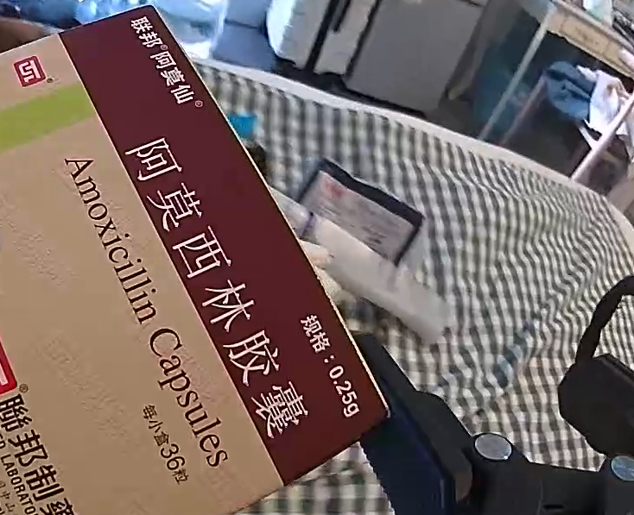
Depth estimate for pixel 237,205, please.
9.7cm
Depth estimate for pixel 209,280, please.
9.1cm
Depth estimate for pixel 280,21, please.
177.3cm
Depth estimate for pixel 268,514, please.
31.4cm
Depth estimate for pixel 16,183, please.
8.4cm
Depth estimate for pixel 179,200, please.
9.4cm
